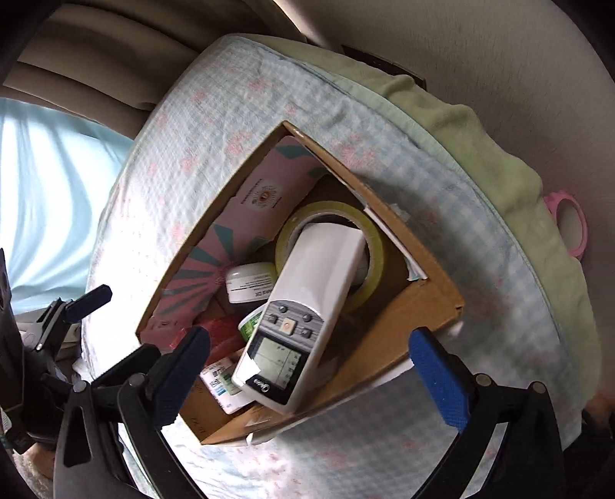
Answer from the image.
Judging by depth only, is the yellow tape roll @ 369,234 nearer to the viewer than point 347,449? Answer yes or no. yes
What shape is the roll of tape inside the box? round, like a ring
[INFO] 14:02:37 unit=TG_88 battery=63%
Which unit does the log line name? TG_88
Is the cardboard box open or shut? open
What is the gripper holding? nothing
